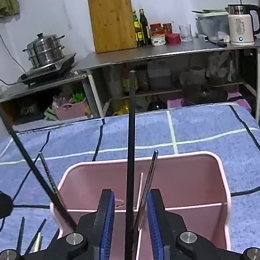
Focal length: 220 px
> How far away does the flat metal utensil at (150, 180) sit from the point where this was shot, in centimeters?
I'd estimate 20.4 cm.
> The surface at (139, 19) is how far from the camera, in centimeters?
Roughly 140.3 cm.
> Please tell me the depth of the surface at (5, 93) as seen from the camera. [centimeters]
It's 135.4 cm away.
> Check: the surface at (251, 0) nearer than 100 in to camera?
Yes
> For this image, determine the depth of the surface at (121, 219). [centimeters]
The depth is 18.1 cm.
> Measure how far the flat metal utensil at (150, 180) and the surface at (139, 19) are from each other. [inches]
roughly 57.4 in
